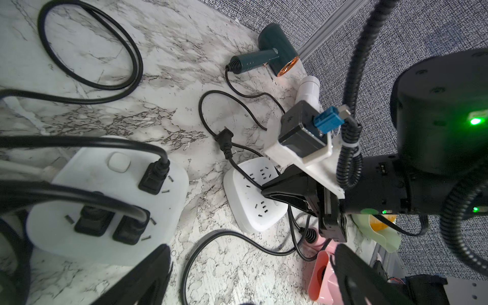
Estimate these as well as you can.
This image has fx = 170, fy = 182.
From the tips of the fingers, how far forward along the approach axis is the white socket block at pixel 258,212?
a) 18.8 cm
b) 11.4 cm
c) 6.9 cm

b

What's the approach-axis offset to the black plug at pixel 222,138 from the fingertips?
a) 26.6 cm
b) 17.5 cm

b

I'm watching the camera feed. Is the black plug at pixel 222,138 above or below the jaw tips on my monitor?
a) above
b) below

a

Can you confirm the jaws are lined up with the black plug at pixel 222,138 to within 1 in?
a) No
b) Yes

a

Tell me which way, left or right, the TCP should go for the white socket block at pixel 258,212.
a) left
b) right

b

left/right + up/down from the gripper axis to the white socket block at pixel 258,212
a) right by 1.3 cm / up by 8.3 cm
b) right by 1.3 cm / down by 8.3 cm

b

